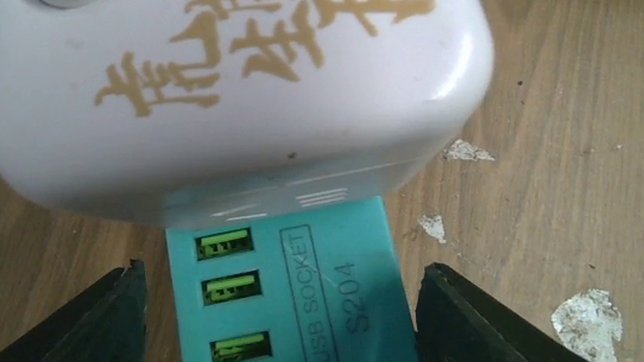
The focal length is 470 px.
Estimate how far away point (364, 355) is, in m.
0.092
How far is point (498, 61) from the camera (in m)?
0.145
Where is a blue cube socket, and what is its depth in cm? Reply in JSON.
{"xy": [292, 302], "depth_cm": 9.5}
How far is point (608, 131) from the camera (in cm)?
13.8
